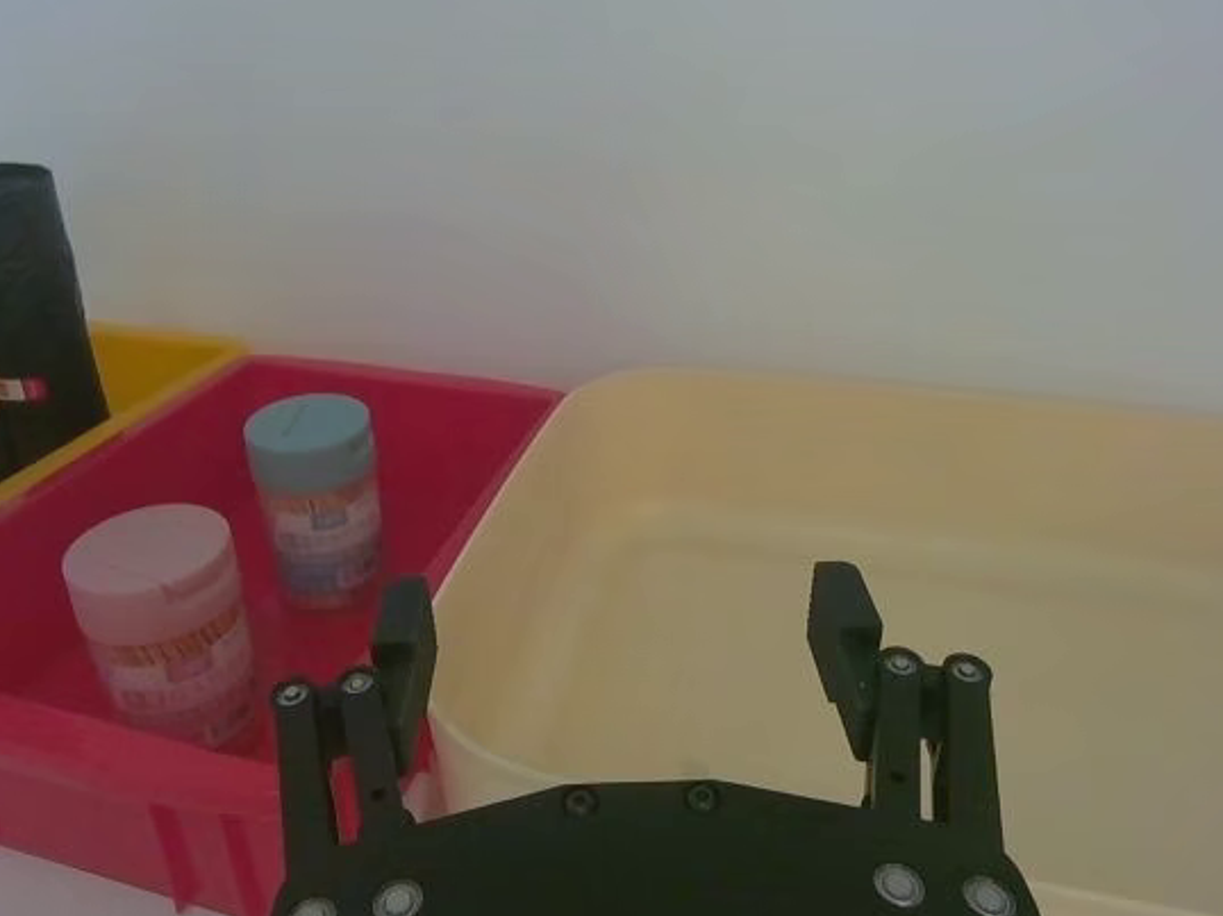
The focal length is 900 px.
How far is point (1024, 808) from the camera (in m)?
0.29
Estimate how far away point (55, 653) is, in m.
0.35
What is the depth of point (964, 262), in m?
0.37
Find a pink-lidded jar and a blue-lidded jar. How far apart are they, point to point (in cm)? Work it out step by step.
Pink-lidded jar: at (155, 587), depth ≈ 26.4 cm
Blue-lidded jar: at (312, 444), depth ≈ 34.3 cm
Offset in the image plane ≈ 4.7 cm
Depth offset = 34.3 − 26.4 = 7.9 cm
Total distance = √(offset in the image plane² + depth offset²) = √(4.7² + 7.9²) = 9.2 cm
